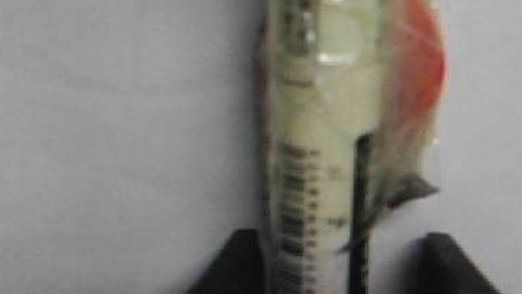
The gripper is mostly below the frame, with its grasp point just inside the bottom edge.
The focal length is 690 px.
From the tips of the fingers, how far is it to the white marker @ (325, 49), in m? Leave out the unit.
0.048

